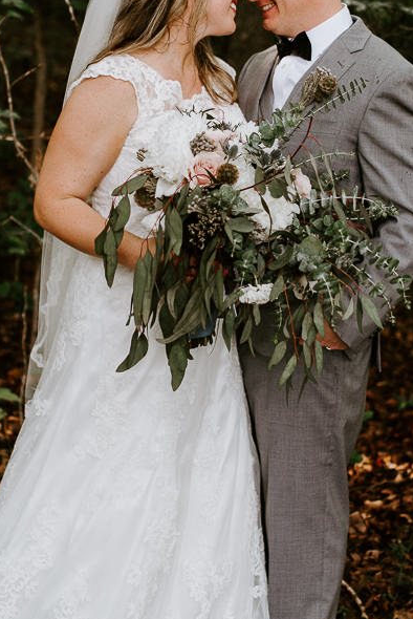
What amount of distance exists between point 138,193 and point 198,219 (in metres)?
0.19

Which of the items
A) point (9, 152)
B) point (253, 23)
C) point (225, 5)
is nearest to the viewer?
point (225, 5)

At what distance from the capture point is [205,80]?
9.32 feet

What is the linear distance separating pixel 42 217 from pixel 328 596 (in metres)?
1.49

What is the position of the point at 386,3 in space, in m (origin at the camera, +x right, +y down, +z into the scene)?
(0.83, -1.40, 3.96)

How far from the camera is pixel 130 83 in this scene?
8.34 feet

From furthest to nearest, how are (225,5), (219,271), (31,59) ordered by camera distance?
(31,59)
(225,5)
(219,271)

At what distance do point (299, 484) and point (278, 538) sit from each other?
19cm

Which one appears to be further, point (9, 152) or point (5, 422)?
point (9, 152)

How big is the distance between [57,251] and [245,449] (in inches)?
34.9

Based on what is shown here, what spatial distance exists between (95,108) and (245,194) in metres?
0.57

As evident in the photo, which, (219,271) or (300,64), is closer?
(219,271)

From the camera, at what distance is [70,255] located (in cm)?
287

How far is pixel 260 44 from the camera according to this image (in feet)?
14.2

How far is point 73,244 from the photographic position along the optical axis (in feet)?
8.43

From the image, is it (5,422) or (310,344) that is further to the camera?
(5,422)

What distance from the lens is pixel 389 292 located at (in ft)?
8.23

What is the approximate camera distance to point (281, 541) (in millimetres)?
2919

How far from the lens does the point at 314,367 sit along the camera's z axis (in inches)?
107

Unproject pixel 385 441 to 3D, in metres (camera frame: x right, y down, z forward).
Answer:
(0.99, 0.71, 5.07)

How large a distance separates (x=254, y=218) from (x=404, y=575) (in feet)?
7.33

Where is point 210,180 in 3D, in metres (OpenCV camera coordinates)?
(0.01, -0.32, 2.21)

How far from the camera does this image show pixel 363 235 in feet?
7.98
